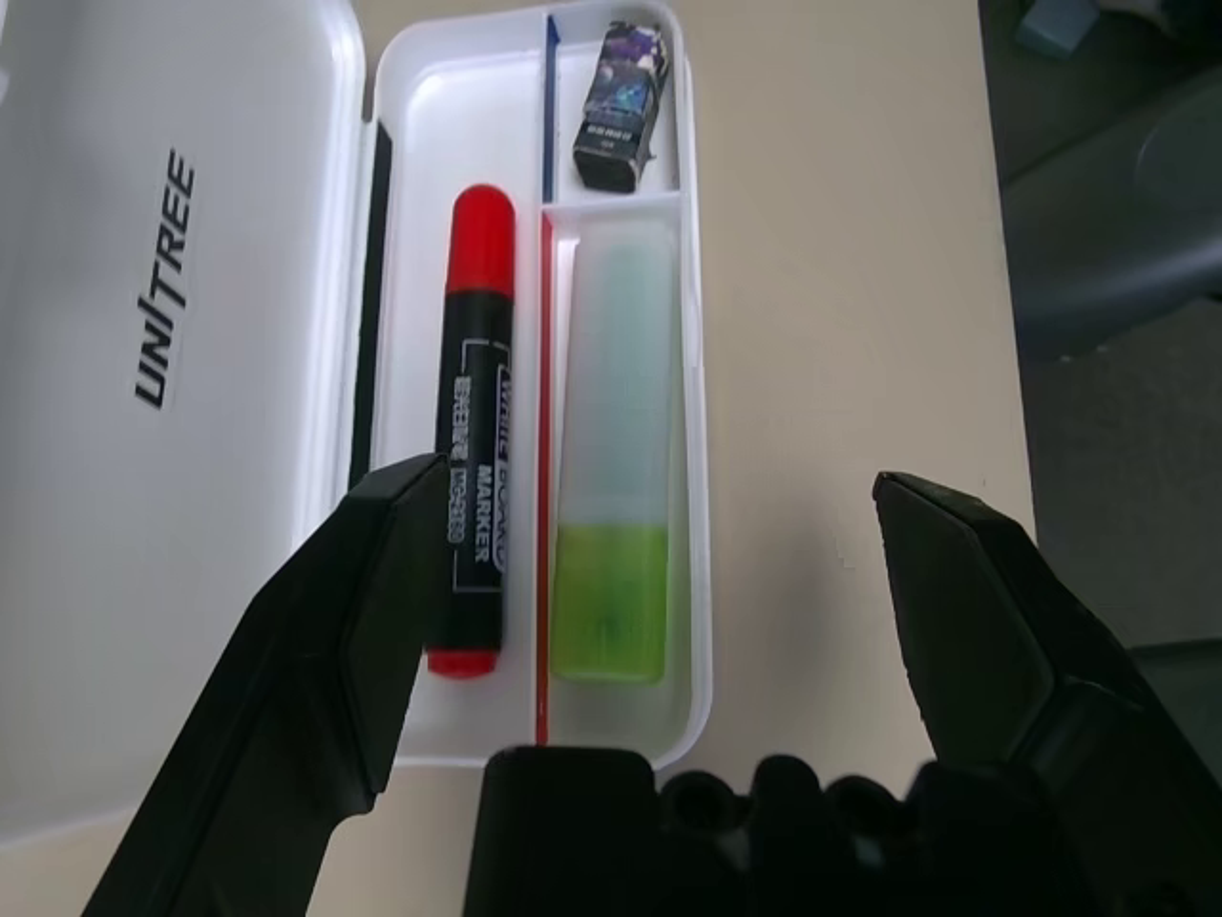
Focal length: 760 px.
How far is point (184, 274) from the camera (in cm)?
15.3
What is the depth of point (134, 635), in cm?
13.4
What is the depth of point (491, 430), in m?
0.18
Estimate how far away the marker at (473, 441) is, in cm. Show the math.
Actual size ≈ 12.4 cm
Edges: (463, 677), (484, 185)
Size in pixels = √((484 - 463)² + (677 - 185)²) = 492 px
Distance = focal length · actual size / size in pixels = 760 · 12.4 / 492 = 19.2 cm
